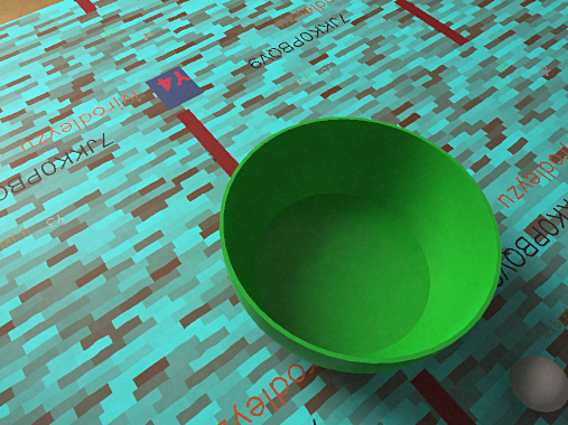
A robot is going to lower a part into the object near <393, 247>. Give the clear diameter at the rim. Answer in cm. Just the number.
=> 22
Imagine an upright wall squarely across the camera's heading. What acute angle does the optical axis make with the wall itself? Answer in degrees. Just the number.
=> 31
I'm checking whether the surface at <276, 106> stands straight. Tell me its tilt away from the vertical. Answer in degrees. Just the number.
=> 90
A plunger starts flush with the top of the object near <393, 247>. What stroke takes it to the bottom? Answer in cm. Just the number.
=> 9
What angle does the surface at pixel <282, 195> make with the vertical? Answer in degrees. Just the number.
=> 33
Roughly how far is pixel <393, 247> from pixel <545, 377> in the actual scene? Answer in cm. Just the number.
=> 16
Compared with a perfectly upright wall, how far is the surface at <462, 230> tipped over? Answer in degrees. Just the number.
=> 12
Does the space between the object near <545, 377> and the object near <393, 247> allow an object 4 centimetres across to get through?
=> yes
